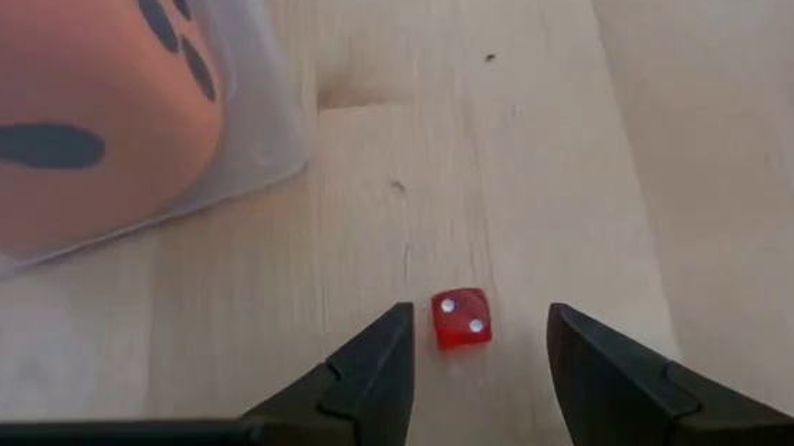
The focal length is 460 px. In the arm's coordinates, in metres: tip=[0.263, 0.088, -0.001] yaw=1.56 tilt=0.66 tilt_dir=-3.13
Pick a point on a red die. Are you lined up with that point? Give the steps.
Red die: pixel (460, 304)
Going straight down, the gripper lands at: (487, 327)
Error right in the picture ≈ -0.006 m
Error up in the picture ≈ 0.006 m
Picture right, in the arm's axes = (cos(yaw), sin(yaw)) = (cos(1.56), sin(1.56)) = (0.011, 1.000)
Picture up, in the arm's axes = (-sin(yaw), cos(yaw)) = (-1.000, 0.011)
Move = error right × picture right + error up × picture up = -0.006 × (0.011, 1.000) + 0.006 × (-1.000, 0.011) = (-0.006, -0.006) m
Goal = tip + move = (0.263, 0.088) + (-0.006, -0.006) = (0.257, 0.082) m
Length of the move = √((-0.006)² + (-0.006)²) = 0.008 m
Lined up (within 0.02 m)? 0.008 < 0.02, so yes
